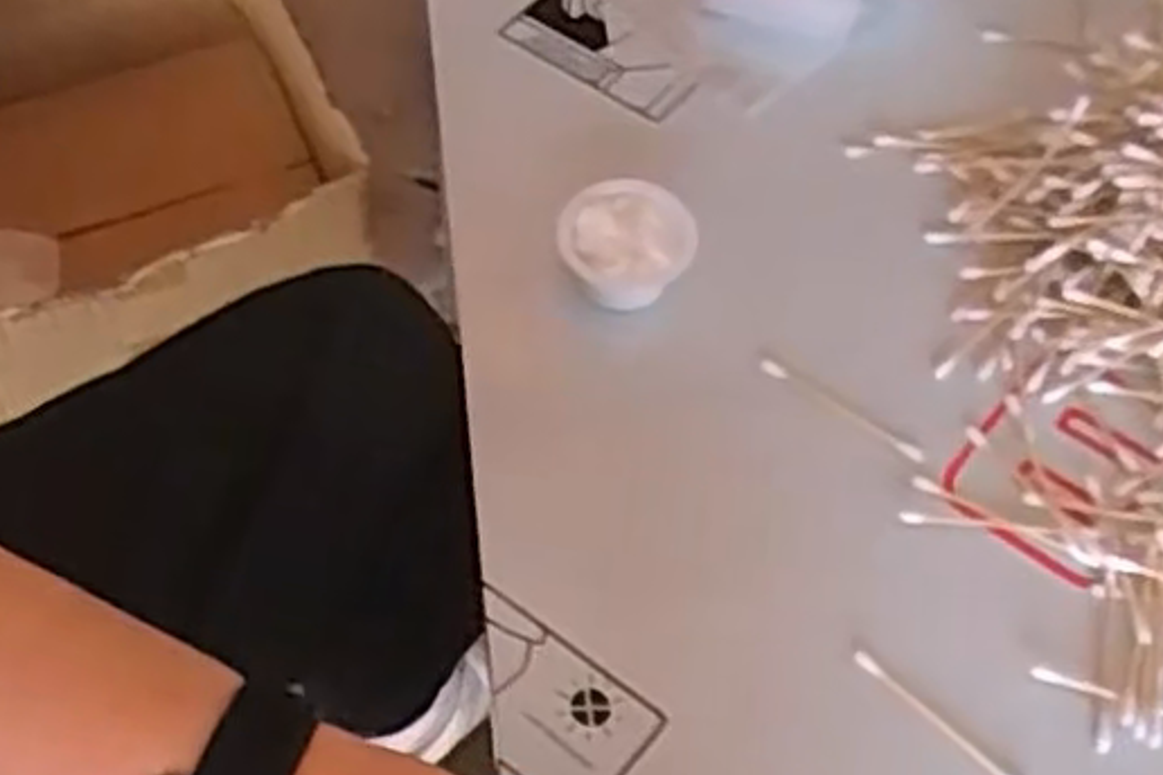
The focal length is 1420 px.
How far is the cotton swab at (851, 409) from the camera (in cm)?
55.3
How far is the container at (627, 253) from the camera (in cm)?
58.0
